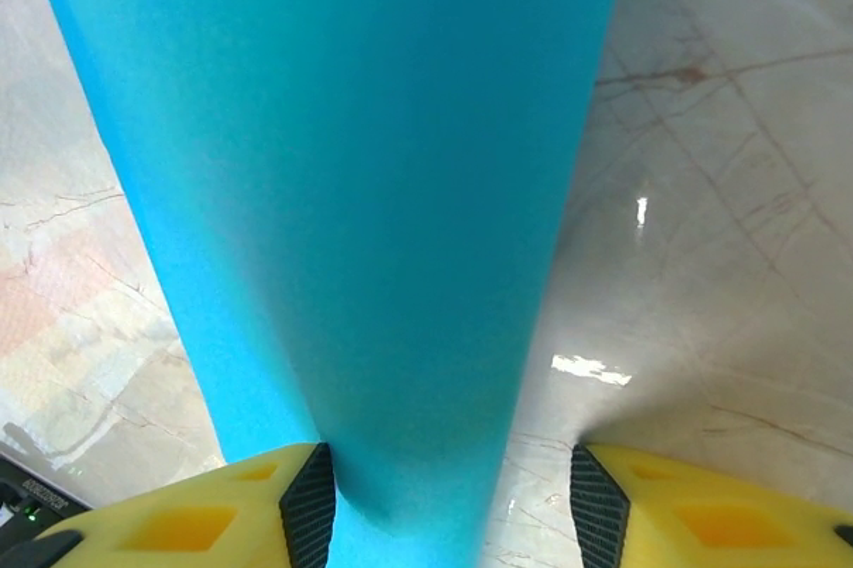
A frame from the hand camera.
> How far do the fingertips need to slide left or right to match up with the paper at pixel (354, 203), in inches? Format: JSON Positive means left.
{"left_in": 0.5}
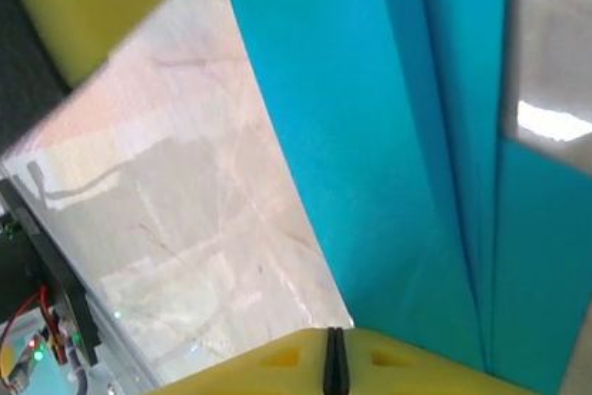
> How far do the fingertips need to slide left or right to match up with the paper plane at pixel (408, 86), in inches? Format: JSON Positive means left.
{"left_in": -0.3}
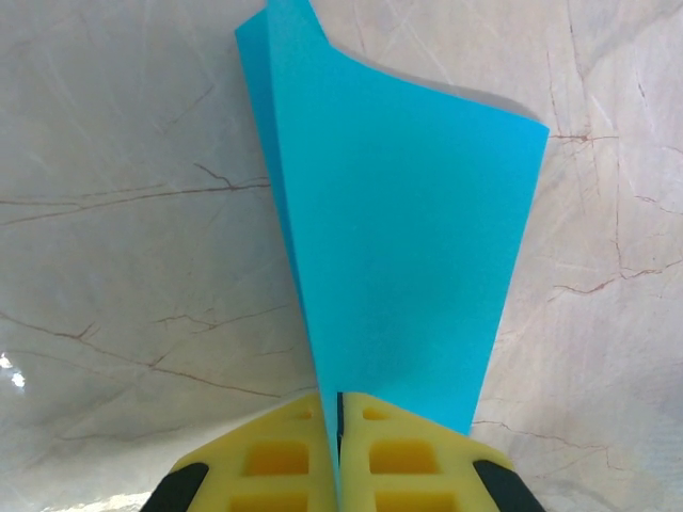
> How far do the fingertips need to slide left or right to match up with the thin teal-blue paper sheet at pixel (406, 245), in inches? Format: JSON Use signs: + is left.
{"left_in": -0.6}
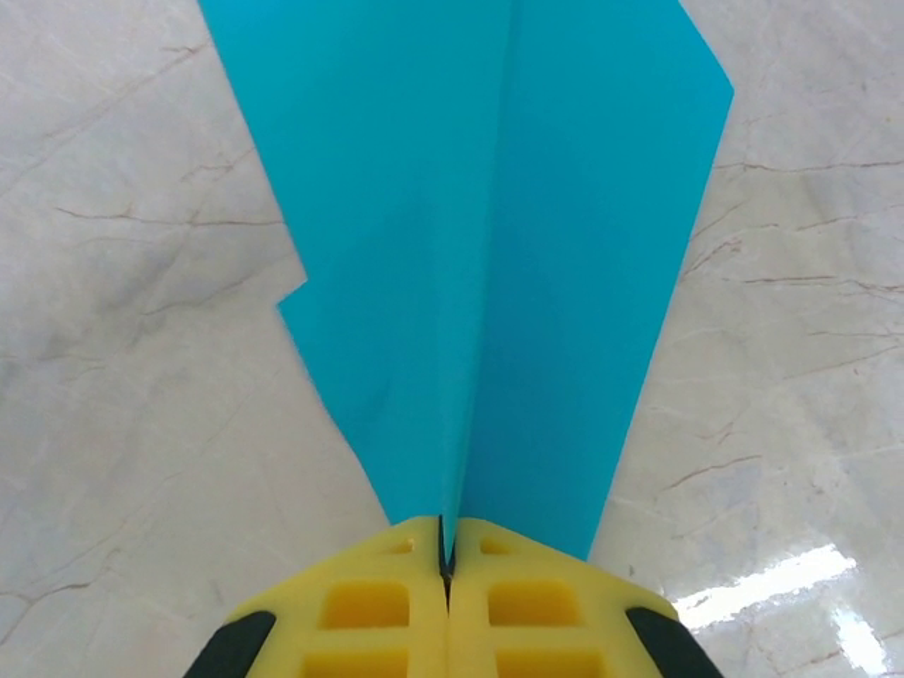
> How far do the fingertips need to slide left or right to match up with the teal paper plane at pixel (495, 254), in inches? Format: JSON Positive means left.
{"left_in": -0.4}
